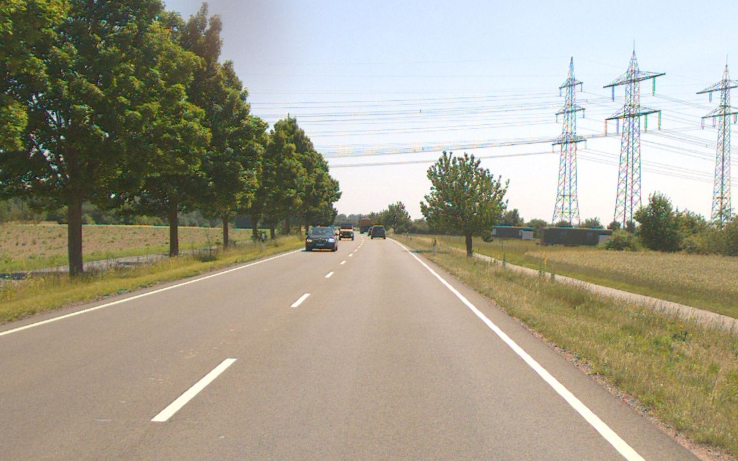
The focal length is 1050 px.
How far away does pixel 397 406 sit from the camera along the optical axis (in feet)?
30.1

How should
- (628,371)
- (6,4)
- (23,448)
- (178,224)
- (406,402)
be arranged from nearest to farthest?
(23,448) → (406,402) → (628,371) → (6,4) → (178,224)

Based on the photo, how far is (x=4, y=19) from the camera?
1603cm

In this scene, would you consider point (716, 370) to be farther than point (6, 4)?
No

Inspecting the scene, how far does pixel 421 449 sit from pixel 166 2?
2645cm

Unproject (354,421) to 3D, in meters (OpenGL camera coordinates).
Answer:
(-0.11, -1.45, -8.39)

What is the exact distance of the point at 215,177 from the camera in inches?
1809

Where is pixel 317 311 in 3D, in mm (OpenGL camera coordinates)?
(-920, -1409, -19141)

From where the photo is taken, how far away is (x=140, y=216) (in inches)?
1893

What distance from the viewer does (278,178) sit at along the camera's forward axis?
76483 millimetres

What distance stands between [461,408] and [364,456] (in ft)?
7.02

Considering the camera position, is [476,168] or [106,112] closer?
[106,112]

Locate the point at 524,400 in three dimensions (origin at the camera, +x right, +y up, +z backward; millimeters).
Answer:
(1396, -1455, -9388)

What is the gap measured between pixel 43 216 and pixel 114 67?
216 inches

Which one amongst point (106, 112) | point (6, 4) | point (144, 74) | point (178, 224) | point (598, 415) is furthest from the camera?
point (178, 224)

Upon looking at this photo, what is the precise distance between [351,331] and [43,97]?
55.3 ft

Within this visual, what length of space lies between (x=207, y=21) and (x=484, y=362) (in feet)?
125

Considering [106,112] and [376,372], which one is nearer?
[376,372]

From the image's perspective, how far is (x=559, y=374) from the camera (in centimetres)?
1111

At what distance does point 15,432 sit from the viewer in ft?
26.0

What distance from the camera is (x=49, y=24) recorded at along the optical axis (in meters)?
16.9

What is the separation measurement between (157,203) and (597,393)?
4195cm

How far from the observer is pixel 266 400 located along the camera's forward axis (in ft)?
30.7
